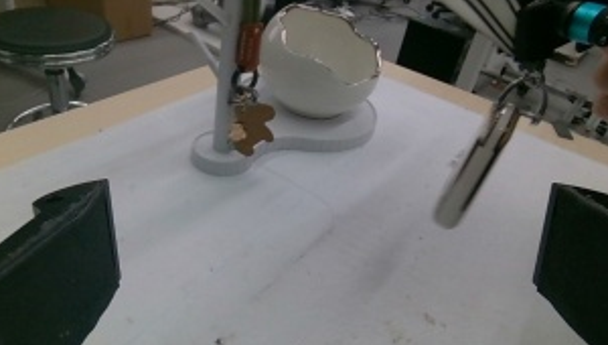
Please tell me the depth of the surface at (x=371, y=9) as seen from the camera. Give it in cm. 345.8 cm
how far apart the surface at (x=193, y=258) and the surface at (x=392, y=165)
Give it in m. 0.241 m
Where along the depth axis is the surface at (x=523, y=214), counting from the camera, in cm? 44.1 cm
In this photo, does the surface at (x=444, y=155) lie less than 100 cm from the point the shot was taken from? Yep
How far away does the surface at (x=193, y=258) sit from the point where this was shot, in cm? 31.5 cm
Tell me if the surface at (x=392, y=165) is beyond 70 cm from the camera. Nope
